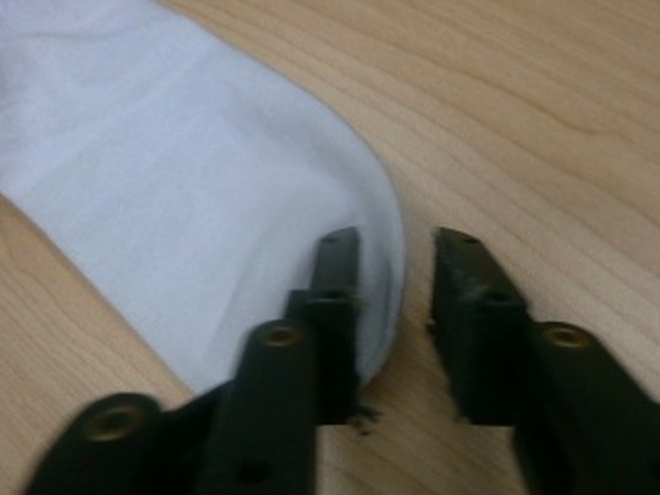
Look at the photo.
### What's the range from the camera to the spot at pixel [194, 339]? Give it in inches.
The spot at pixel [194, 339] sits about 4.4 inches away.

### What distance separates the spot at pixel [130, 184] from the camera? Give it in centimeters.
Maybe 13.6 centimeters.

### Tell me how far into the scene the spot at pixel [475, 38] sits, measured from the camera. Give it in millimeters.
Maybe 151 millimeters.

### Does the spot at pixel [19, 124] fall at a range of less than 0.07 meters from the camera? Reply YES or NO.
NO.

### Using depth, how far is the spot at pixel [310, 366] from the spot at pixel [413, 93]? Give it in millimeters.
They're about 111 millimeters apart.

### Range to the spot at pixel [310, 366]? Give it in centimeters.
About 6.5 centimeters from the camera.

